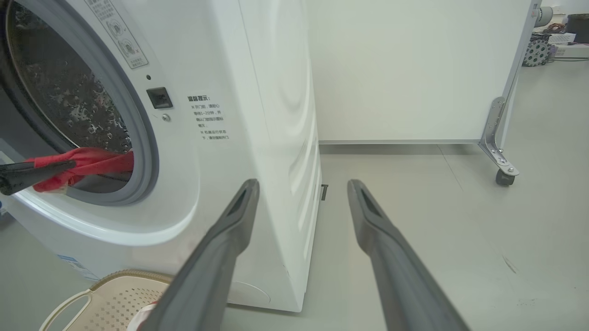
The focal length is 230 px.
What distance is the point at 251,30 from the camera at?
24.0 centimetres
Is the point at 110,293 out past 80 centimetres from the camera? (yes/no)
no
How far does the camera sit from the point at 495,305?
45.2 centimetres
